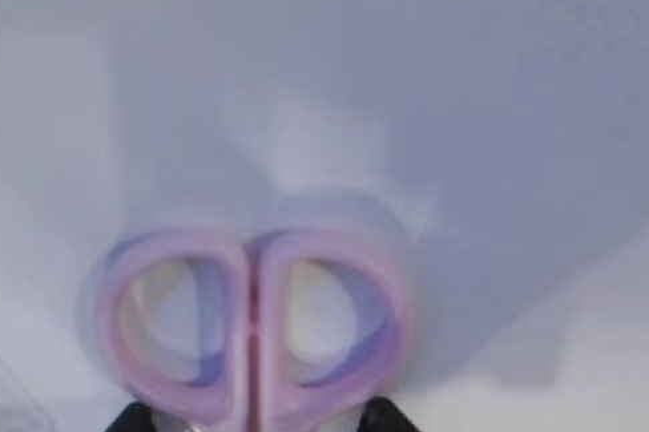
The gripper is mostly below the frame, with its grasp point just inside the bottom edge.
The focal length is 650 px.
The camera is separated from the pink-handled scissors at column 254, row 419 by 120 millimetres.
